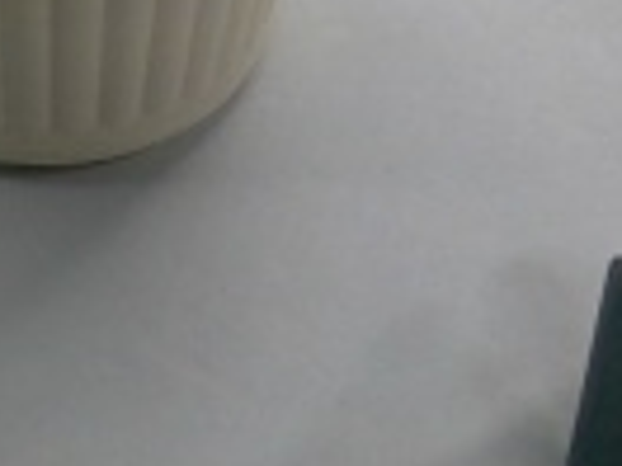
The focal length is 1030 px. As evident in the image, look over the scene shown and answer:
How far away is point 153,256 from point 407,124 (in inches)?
1.41

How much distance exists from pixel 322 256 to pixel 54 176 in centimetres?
3.1

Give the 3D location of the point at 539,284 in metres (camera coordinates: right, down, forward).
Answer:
(0.024, 0.006, 0.120)

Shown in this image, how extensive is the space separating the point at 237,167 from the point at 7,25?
3.4cm

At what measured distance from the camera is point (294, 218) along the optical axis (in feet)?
0.386

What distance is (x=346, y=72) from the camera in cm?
13.0

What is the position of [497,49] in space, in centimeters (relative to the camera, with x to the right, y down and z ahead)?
(2.2, -2.2, 13.7)

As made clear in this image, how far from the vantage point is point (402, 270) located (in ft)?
0.384

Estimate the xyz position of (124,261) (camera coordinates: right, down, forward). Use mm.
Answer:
(-20, 3, 110)

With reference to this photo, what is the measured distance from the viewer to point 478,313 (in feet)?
0.381

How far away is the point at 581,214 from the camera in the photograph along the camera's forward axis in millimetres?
126

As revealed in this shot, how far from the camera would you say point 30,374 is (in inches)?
3.98

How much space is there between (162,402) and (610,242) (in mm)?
55

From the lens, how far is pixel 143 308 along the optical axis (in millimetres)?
108

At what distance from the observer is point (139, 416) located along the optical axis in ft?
0.332

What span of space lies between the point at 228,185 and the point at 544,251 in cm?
3.6

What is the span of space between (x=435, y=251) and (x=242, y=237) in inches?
0.85

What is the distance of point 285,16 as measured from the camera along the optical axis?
0.133 metres
